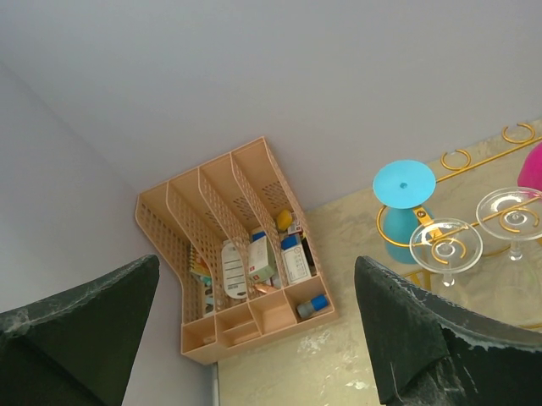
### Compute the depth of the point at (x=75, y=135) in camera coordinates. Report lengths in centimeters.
approx. 64.5 cm

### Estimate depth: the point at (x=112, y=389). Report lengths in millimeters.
approx. 105 mm

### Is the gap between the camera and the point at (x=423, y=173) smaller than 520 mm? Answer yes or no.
yes

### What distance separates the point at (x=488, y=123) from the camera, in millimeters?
approx. 792 mm

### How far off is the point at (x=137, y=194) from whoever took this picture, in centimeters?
approx. 77.1 cm

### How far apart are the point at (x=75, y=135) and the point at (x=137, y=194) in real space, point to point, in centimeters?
approx. 18.3 cm

